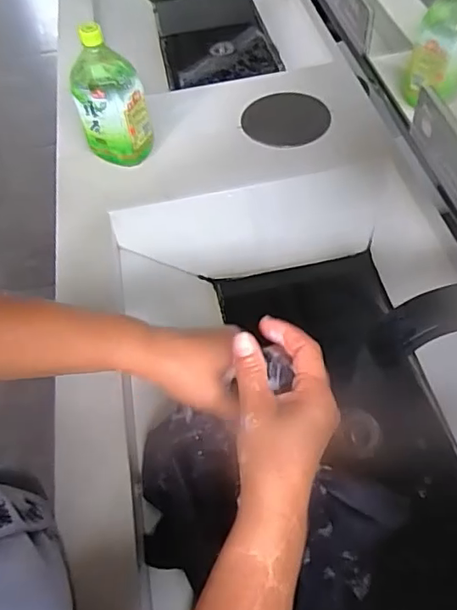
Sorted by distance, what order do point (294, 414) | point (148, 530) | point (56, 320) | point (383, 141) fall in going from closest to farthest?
point (294, 414), point (56, 320), point (148, 530), point (383, 141)

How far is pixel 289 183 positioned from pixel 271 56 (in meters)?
0.580

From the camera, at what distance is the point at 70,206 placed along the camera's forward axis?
0.772 m

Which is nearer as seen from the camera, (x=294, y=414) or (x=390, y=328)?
(x=294, y=414)

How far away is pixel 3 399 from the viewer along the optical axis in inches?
56.46

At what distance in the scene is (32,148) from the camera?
2015 mm

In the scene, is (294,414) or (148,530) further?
(148,530)

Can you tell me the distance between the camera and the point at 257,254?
33.00 inches

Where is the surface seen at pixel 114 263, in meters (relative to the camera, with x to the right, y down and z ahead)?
(-0.171, -0.062, 0.802)

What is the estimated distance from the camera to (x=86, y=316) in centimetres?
41.7

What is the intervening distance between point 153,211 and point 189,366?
0.422 m

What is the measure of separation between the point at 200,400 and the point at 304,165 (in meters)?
0.511

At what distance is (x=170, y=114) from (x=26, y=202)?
1.409 m

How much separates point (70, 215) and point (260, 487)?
1.818 ft

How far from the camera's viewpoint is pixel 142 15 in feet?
4.205

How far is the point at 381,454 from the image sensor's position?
26.88 inches

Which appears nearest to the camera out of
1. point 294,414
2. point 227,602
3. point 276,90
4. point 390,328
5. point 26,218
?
point 227,602

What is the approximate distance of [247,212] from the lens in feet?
2.664

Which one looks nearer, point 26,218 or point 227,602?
point 227,602

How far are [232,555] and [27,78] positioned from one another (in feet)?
8.359

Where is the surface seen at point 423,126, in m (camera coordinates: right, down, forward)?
(0.143, -0.131, 0.396)

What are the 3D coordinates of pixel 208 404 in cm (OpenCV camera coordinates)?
(-1.5, 7.8, 41.6)

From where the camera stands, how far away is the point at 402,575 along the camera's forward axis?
0.592 m
